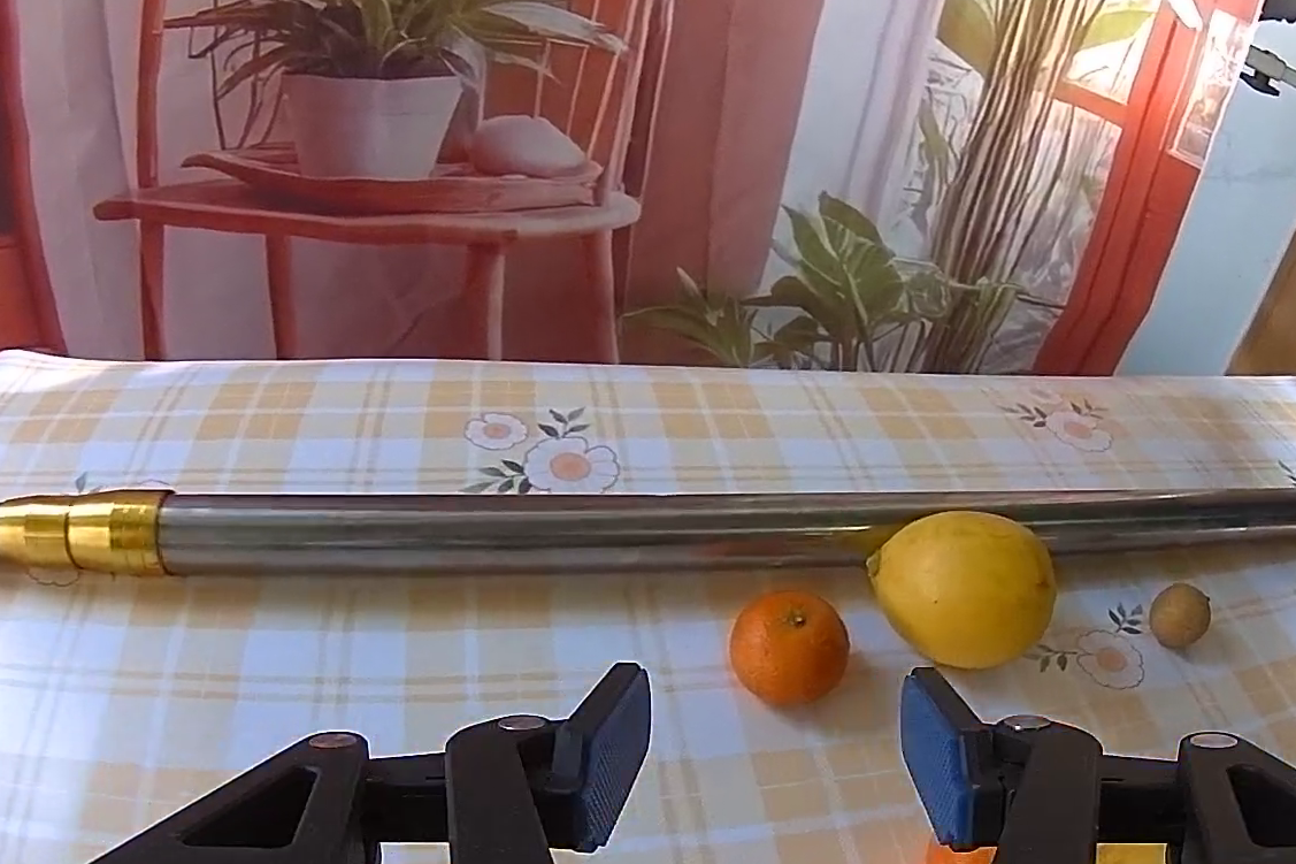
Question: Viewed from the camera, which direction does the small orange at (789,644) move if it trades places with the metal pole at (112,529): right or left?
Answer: left

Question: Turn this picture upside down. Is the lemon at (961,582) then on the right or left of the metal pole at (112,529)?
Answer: left

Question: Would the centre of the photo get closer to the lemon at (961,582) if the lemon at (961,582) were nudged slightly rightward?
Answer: no

